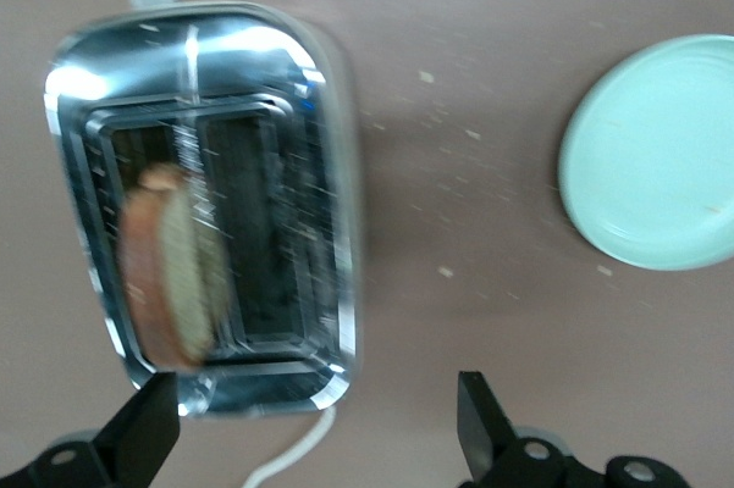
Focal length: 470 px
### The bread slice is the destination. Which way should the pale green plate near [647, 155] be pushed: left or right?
left

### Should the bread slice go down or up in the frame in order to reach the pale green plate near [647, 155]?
up

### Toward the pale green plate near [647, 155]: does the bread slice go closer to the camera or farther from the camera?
farther

